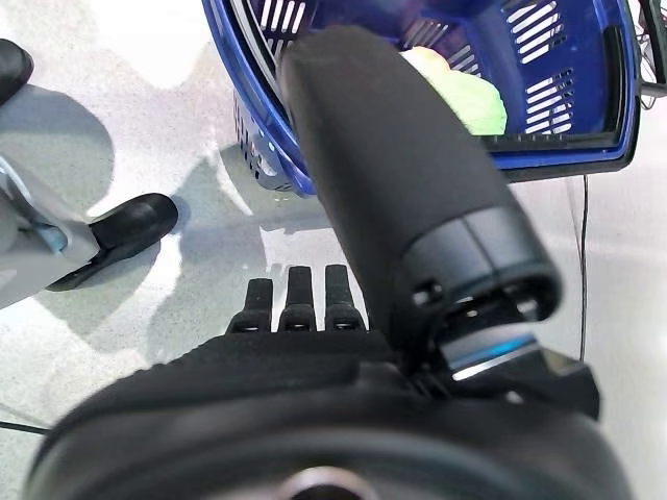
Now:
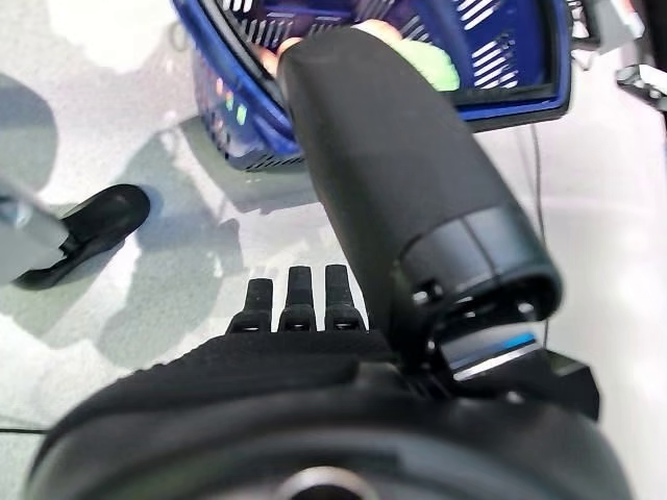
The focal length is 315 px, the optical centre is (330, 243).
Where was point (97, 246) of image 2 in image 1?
[122, 253]
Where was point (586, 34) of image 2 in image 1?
[653, 79]
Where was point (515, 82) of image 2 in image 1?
[568, 125]
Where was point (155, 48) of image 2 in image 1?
[201, 63]
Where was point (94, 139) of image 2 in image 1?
[132, 147]
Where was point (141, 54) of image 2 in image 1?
[186, 68]
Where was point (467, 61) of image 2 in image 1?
[519, 99]
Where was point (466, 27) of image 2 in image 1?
[522, 61]
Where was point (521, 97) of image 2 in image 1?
[576, 145]
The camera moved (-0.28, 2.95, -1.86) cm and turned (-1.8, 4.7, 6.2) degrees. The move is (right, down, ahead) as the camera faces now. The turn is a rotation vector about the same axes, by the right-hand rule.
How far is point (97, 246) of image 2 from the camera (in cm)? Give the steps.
Match in image 1: (122, 253)
Lens distortion: small
Corrected for the turn = (122, 253) rotated by (1.8, -4.7, -6.2) degrees = (85, 269)
Parallax in y = 269 - 246 = 23 px
Pixels from centre = 269 - 243 = 26 px
Depth = (focal length * move down - pixels from centre * move ahead) / parallax = (315 * 2.95 - 26 * (-1.86)) / 23 = (929.25 - (-48.36)) / 23 = 977.61 / 23 = 42.5 cm
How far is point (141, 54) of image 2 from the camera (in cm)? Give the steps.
Match in image 1: (186, 68)
Lens distortion: small
Corrected for the turn = (186, 68) rotated by (1.8, -4.7, -6.2) degrees = (130, 66)
Parallax in y = 66 - 54 = 12 px
Pixels from centre = 66 - 243 = -177 px
Depth = (focal length * move down - pixels from centre * move ahead) / parallax = (315 * 2.95 - (-177) * (-1.86)) / 12 = (929.25 - 329.22) / 12 = 600.03 / 12 = 50.0 cm
